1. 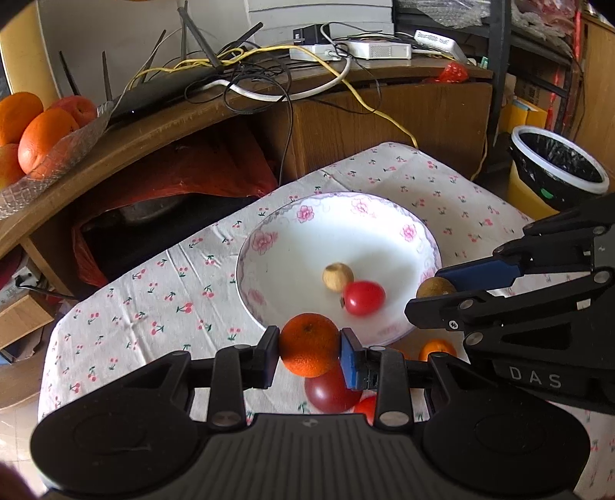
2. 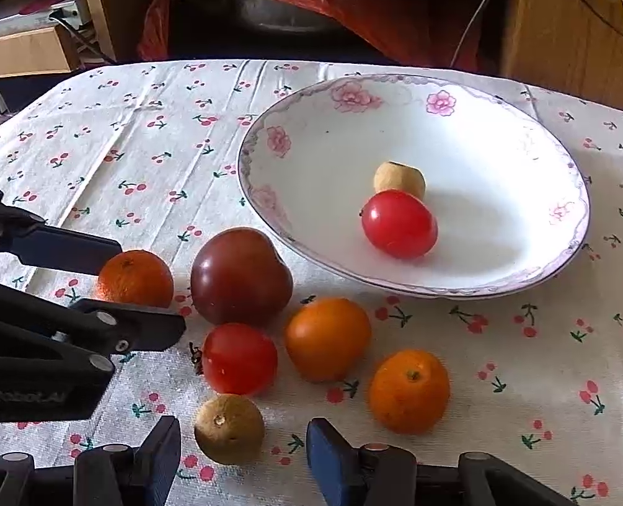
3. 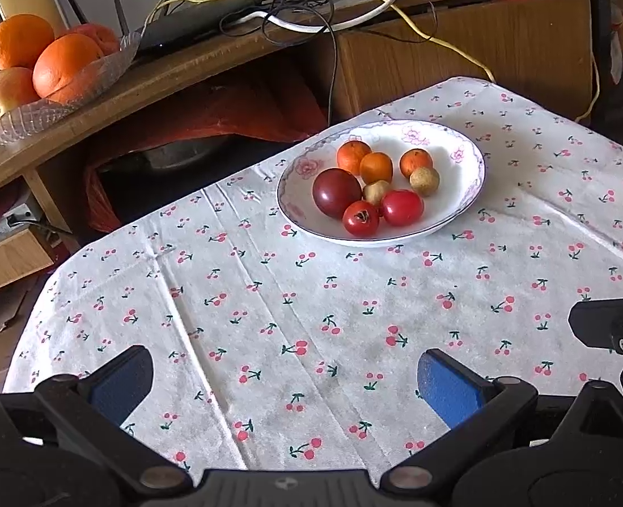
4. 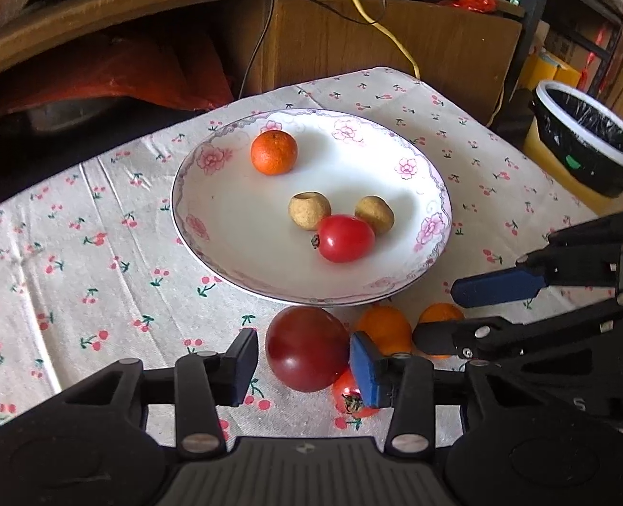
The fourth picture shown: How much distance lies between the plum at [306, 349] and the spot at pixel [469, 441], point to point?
Just about 3.4 inches.
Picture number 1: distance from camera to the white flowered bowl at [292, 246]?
Roughly 11.3 inches.
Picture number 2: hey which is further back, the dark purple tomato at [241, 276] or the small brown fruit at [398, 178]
That's the small brown fruit.
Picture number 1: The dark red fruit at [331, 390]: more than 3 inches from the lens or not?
Yes.
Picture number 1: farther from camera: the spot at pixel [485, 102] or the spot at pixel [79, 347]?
The spot at pixel [485, 102] is the farther one.
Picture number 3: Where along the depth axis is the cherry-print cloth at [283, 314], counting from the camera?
The cherry-print cloth at [283, 314] sits about 11.8 inches away.
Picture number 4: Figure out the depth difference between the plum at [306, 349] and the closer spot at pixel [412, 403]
Close to 2.5 inches.
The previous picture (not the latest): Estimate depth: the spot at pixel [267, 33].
Somewhere near 16.1 inches.
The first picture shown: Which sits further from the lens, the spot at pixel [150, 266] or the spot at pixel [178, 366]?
That's the spot at pixel [150, 266].
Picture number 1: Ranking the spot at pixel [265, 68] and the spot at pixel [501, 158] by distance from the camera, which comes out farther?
My answer is the spot at pixel [501, 158].
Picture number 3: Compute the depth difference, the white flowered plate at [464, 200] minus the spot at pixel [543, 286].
That's about 2.1 inches.
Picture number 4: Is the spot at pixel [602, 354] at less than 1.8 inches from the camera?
No.
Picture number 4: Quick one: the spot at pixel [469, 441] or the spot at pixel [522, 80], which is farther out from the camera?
I think the spot at pixel [522, 80].
